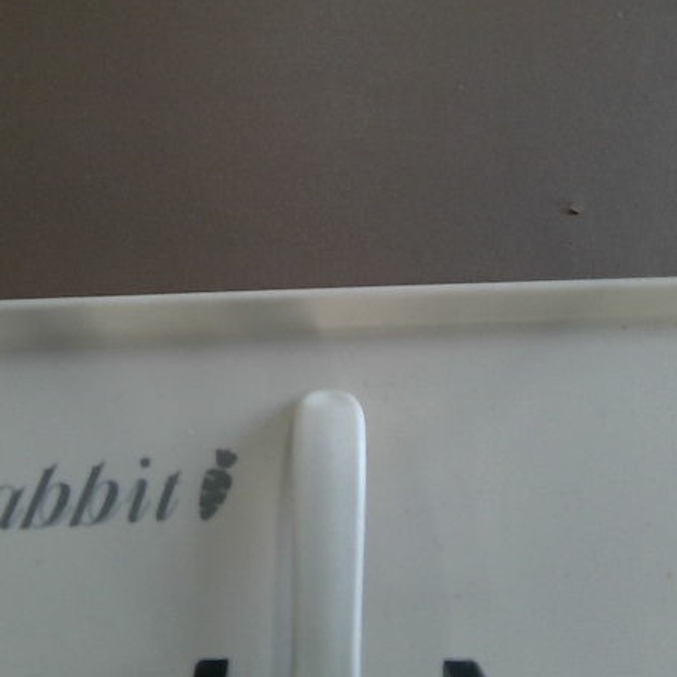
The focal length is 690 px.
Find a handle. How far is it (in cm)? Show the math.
Location: (328, 471)
Endpoints: (296, 533), (363, 533)
Size in pixels = 363 − 296 = 67 px
Physical size ≈ 1.6 cm
Depth = focal length × physical size ÷ size in pixels = 690 × 1.6 ÷ 67 = 16.5 cm
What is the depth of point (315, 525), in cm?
16.8
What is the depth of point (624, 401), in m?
0.182
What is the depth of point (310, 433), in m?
0.174
